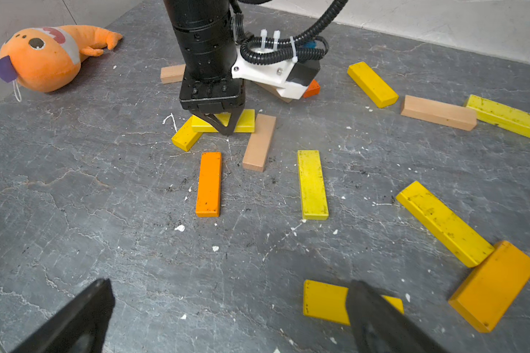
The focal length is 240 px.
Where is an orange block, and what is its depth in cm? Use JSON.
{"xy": [210, 167], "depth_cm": 34.0}
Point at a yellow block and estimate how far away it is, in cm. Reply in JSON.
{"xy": [455, 234], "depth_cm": 26.4}
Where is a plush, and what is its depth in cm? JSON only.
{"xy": [43, 54], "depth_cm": 42.4}
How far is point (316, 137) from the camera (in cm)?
37.0
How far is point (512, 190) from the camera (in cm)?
30.0
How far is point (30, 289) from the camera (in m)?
0.285
